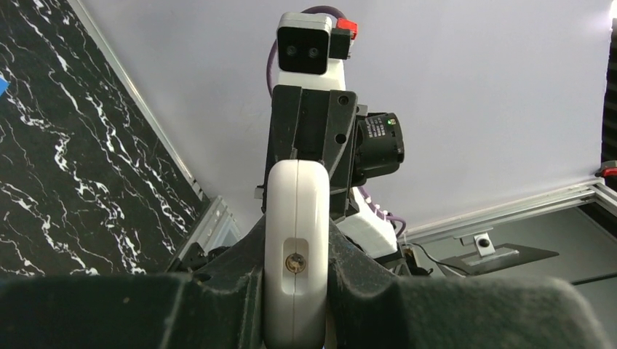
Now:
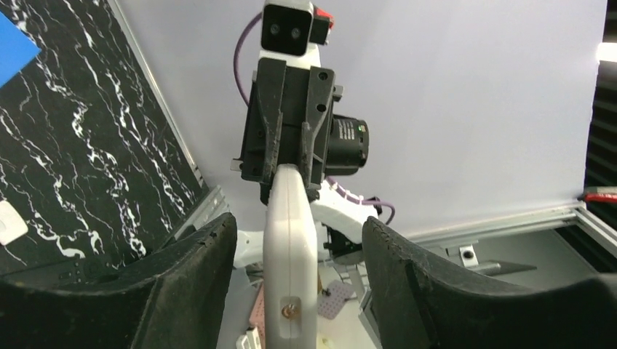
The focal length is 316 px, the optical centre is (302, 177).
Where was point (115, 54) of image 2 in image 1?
[93, 74]
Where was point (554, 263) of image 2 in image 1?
[566, 231]
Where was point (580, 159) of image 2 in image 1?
[596, 134]
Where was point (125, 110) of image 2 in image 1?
[111, 133]
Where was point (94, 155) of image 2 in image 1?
[83, 187]
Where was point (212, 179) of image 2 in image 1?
[212, 191]
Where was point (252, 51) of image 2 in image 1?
[238, 55]
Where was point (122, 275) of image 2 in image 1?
on the gripper
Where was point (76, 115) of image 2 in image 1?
[58, 148]
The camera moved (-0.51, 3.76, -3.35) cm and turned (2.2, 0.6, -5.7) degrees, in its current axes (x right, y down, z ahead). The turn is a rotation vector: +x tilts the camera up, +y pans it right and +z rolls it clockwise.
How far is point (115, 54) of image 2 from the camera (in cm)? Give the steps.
In image 1: (93, 74)
Lens distortion: small
Corrected for the turn = (93, 74) rotated by (-2.2, -0.6, 5.7) degrees = (102, 66)
Disparity in x = 102 − 115 = -13 px
Pixels from centre = 102 − 302 = -200 px
Depth = (focal length × move right − pixels from centre × move ahead) / disparity = (316 × (-0.51) − (-200) × (-3.35)) / (-13) = (-161.16 − 670) / (-13) = -831.16 / (-13) = 63.9 cm
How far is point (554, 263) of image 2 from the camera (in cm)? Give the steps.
In image 1: (566, 231)
Lens distortion: small
Corrected for the turn = (566, 231) rotated by (-2.2, -0.6, 5.7) degrees = (555, 269)
Disparity in y = 269 − 263 = 6 px, too small to triangulate
Depth ≈ 295.1 cm
